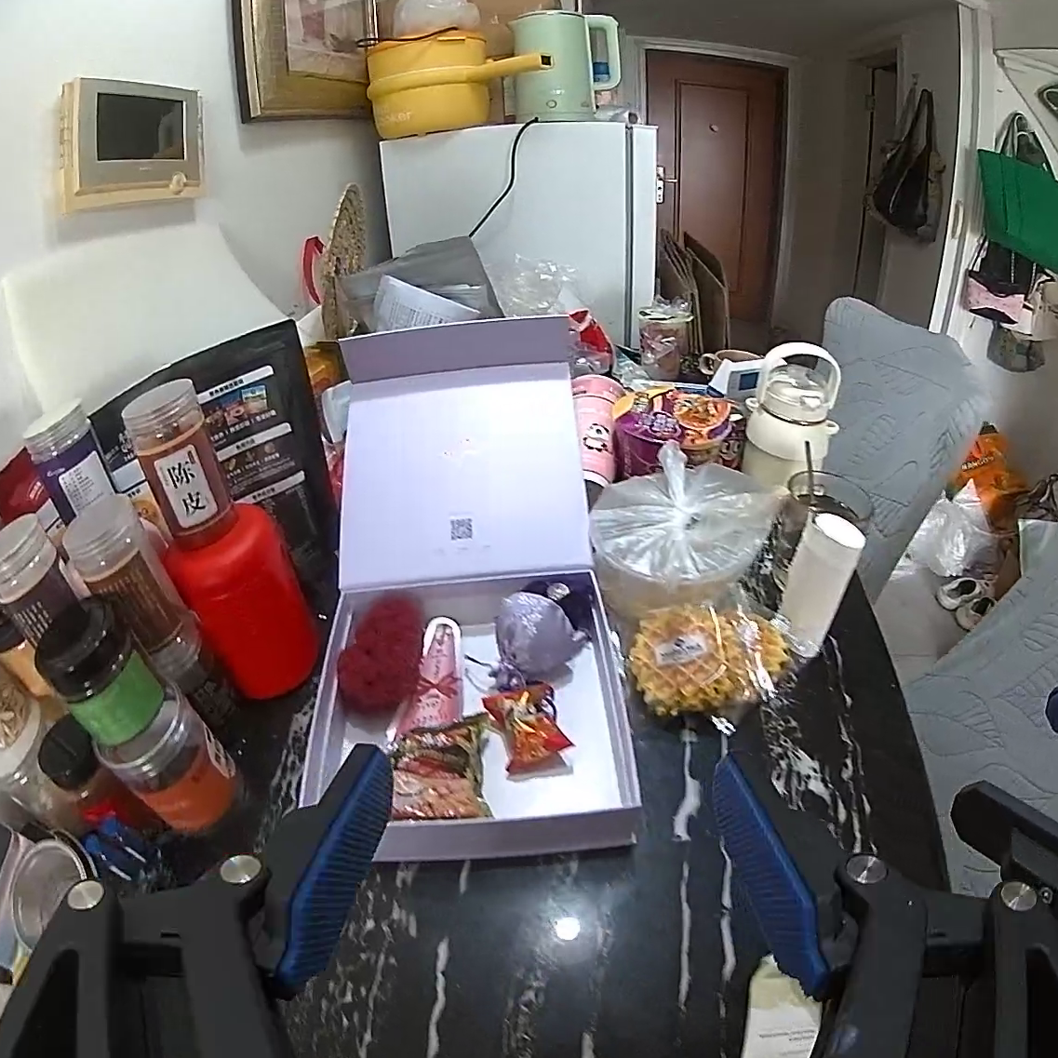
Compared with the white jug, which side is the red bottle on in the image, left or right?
left
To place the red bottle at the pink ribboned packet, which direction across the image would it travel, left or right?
right
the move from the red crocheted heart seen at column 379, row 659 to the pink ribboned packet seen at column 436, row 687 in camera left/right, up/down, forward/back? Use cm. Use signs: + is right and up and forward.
+3.8, -2.5, +3.3
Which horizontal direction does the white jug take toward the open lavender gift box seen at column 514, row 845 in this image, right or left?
left
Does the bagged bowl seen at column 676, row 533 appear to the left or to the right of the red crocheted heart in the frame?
right
